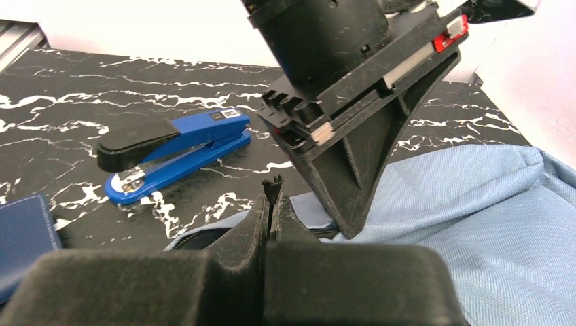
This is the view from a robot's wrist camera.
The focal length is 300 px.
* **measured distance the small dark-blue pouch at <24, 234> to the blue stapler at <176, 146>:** 12.7 cm
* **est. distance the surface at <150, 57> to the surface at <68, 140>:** 18.6 cm
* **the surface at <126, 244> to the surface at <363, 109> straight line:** 21.5 cm
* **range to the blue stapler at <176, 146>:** 26.8 cm
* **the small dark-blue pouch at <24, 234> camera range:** 21.4 cm
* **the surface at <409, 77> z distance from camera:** 13.5 cm
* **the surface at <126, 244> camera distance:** 23.8 cm
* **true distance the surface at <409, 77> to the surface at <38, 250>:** 26.6 cm
